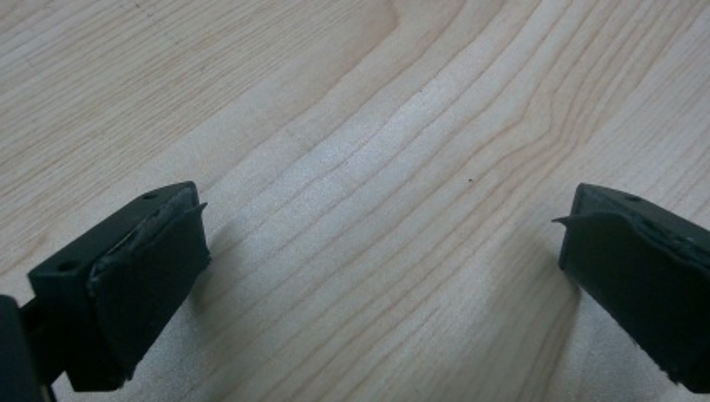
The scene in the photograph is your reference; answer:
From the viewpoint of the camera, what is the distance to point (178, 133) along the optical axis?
110mm

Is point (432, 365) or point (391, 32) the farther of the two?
point (391, 32)

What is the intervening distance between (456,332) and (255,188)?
0.215 ft

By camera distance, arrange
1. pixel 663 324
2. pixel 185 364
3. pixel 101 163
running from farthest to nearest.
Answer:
pixel 101 163
pixel 185 364
pixel 663 324

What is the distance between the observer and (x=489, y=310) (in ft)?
0.296

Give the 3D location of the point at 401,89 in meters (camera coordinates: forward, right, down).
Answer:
(0.116, 0.015, -0.036)

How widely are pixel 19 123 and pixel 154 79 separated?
4.1 cm

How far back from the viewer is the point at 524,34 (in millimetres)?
126

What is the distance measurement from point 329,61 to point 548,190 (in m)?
0.079

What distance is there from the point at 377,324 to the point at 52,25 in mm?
148

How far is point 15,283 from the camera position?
9.2 cm

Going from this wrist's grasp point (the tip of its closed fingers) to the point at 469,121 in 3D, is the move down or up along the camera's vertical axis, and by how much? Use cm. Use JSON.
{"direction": "up", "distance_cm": 2.7}

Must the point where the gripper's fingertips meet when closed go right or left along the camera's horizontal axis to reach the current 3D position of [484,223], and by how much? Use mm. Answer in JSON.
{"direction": "right", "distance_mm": 26}

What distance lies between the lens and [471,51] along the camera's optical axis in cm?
12.3

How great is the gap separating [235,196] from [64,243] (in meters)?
0.046

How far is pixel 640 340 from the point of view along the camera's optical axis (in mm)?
68

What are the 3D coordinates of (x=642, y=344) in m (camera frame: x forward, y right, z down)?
(0.067, 0.054, 0.027)

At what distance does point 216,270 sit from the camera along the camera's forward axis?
0.308 feet

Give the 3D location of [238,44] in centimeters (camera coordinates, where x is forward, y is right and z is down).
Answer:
(12.3, -4.0, -5.3)

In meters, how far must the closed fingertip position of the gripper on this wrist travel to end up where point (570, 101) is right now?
0.068

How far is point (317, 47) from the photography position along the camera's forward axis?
123 millimetres

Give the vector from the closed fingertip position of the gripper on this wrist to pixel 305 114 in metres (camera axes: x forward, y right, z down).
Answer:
(0.001, -0.025, -0.029)

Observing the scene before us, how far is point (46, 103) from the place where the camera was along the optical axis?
0.372 ft

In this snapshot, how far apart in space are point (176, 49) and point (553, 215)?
0.130m

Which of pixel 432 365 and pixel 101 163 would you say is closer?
pixel 432 365

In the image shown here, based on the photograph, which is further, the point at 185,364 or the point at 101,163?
the point at 101,163

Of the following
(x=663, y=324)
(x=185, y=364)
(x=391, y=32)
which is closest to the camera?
(x=663, y=324)
